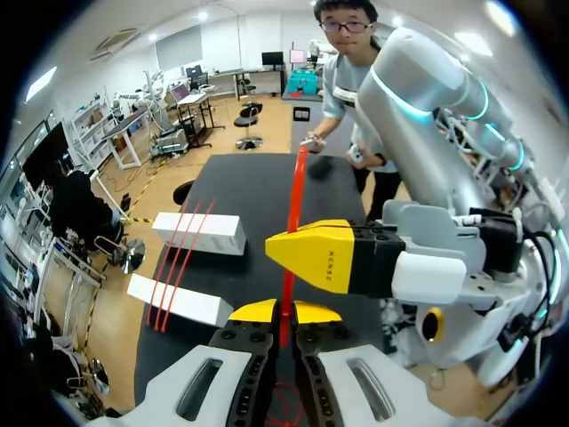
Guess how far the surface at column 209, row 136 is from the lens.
263 cm
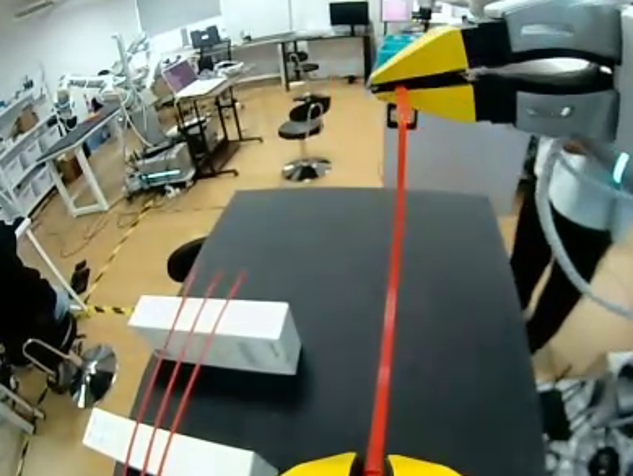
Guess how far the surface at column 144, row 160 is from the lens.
258 cm
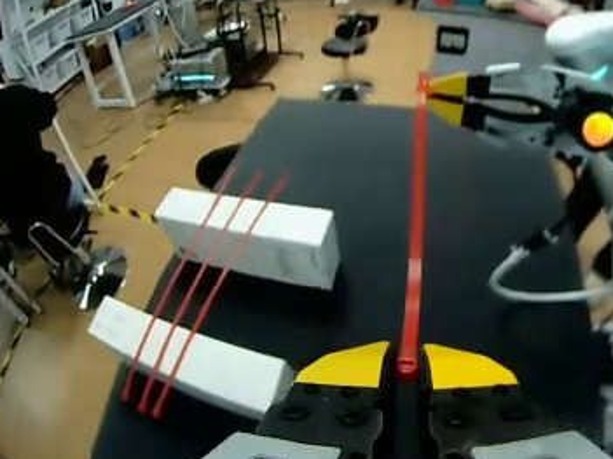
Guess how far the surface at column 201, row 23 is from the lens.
425 cm
